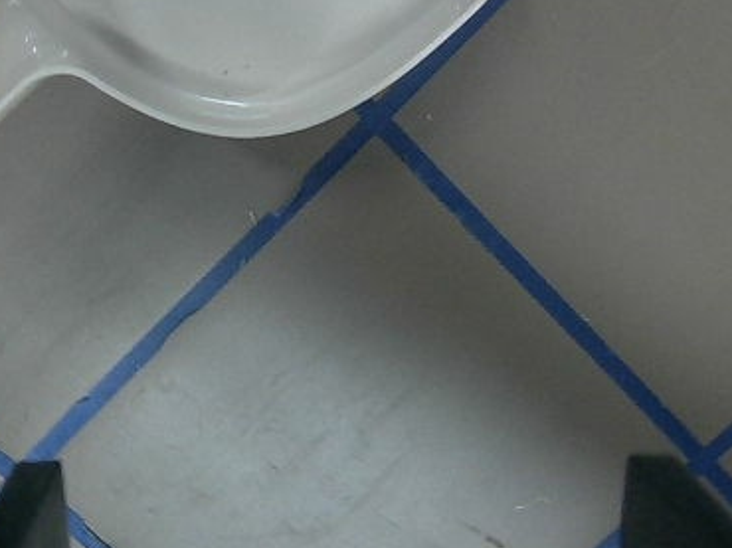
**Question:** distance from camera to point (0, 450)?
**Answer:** Around 0.408 m.

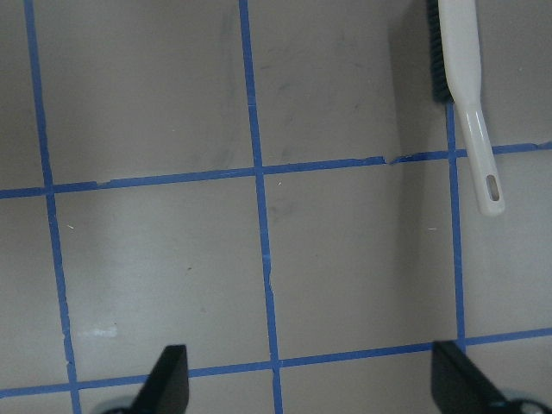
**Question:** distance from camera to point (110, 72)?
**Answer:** Around 0.459 m.

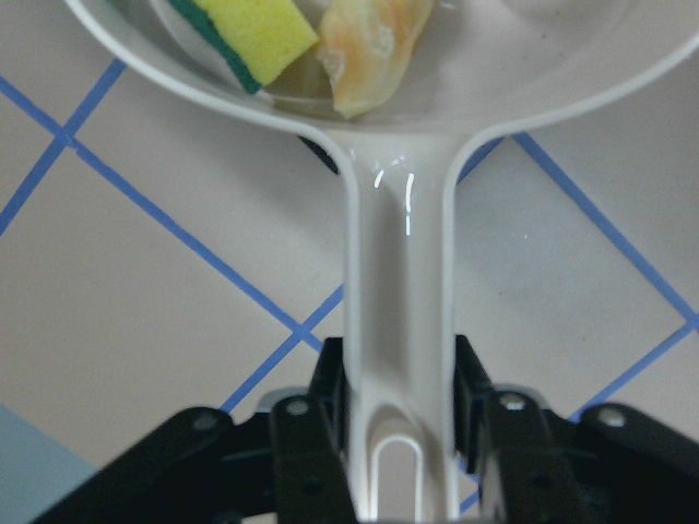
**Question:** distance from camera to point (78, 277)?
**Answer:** Around 0.420 m.

